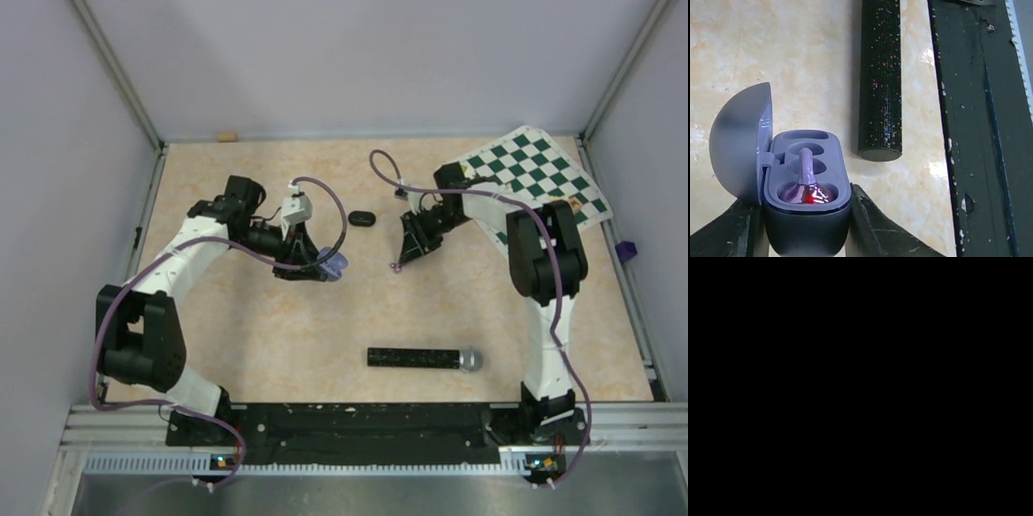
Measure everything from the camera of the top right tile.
Which of these is closer to the viewer: the spot at pixel (810, 11) or the charging case at (807, 234)? Answer: charging case at (807, 234)
At what distance from the camera does the spot at pixel (972, 75) appear? Answer in mm. Answer: 459
how much further is the spot at pixel (946, 112) than the spot at pixel (730, 73) from the cam
Answer in mm. Answer: 93
Estimate depth: the spot at pixel (694, 111). Answer in mm. Answer: 302
Checking: how far is the spot at pixel (692, 129) from my camera right now? Answer in mm. Answer: 297
How much distance separates the camera from the spot at pixel (952, 228)? Answer in mm. Answer: 375
